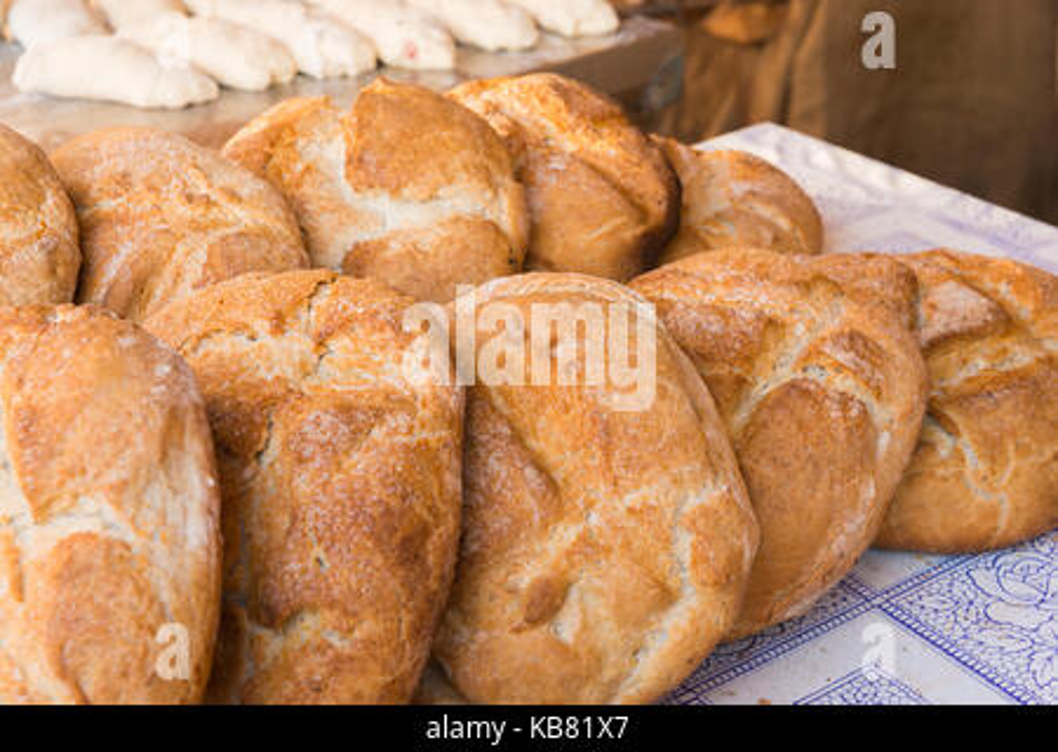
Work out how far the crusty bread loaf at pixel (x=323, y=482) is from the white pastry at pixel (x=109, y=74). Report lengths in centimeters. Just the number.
100.6
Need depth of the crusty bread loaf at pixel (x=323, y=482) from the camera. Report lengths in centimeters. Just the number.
84.9
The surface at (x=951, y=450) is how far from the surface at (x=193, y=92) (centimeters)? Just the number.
95.6
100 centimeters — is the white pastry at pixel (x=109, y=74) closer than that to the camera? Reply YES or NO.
NO
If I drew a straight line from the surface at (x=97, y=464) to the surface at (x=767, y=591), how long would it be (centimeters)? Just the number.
40.3
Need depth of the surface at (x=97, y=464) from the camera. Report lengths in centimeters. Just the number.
78.7
